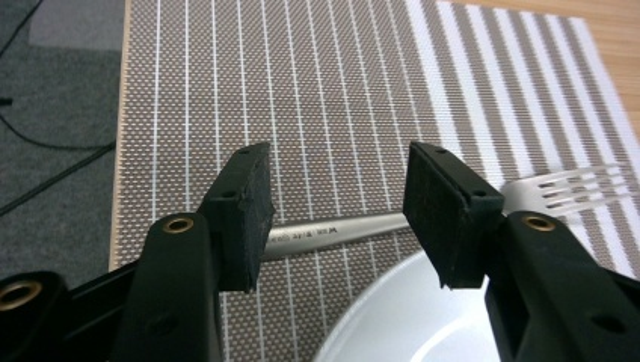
Where in the image can you see the fork handle? Answer: (340, 227)
Give the depth of the spot at (308, 151) relative to the camera. Answer: approx. 6.3 inches
how far away is the spot at (589, 242) from the camera in this shot Answer: approx. 7.2 inches
